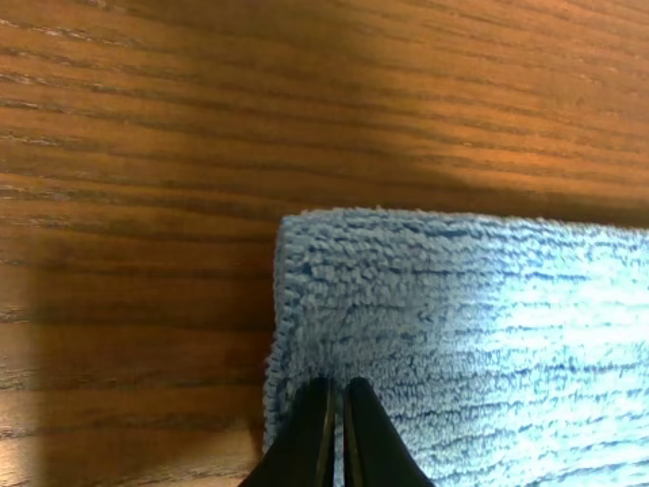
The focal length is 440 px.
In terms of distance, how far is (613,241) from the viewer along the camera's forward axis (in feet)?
0.40

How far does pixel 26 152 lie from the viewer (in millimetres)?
89

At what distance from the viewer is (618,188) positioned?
15.5 centimetres

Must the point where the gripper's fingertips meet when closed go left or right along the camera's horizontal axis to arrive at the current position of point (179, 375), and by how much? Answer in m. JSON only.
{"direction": "left", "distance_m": 0.034}

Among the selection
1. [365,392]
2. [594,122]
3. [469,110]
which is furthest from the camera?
[594,122]

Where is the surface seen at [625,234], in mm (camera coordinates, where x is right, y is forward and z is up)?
(88, 125, 3)

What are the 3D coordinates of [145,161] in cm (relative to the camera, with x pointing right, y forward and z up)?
(-3.9, 9.7, 1.8)

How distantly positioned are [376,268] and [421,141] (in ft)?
0.15

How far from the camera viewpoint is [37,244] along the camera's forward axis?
8.9 centimetres

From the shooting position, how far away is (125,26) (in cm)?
9.6

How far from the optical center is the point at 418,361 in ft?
0.35

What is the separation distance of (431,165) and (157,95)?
73 millimetres

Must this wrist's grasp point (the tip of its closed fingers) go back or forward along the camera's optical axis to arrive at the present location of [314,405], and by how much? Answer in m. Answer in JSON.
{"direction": "back", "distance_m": 0.017}

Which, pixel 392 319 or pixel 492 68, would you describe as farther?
pixel 492 68

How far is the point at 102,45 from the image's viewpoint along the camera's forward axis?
9.4 cm

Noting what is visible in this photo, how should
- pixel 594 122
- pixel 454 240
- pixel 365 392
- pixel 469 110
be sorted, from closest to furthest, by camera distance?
pixel 365 392
pixel 454 240
pixel 469 110
pixel 594 122

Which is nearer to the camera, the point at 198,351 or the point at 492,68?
the point at 198,351

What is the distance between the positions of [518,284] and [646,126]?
0.10 m

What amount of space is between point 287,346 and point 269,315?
15 mm

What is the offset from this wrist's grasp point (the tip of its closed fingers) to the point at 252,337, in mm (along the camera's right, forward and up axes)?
(-19, 10, 12)

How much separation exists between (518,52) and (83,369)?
0.15 metres

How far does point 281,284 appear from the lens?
9.3 cm

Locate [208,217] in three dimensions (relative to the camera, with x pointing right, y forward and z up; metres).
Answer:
(-0.026, 0.101, 0.006)

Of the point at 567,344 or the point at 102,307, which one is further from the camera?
the point at 567,344

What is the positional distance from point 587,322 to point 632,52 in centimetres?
10.8

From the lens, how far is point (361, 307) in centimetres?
9.9

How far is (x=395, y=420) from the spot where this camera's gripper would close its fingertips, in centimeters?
1.9
